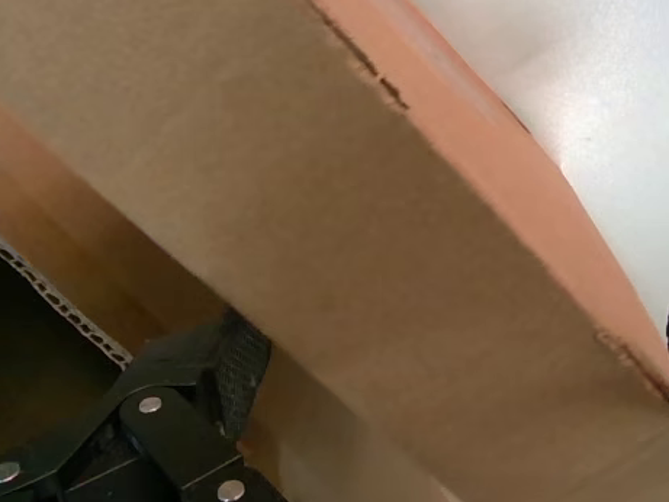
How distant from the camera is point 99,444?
0.11 metres

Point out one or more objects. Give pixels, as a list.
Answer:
- small box (311, 199)

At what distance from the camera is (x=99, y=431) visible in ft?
0.35

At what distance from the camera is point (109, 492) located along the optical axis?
102 millimetres

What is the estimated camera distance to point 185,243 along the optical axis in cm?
12.5

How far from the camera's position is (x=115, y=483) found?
10.3 cm
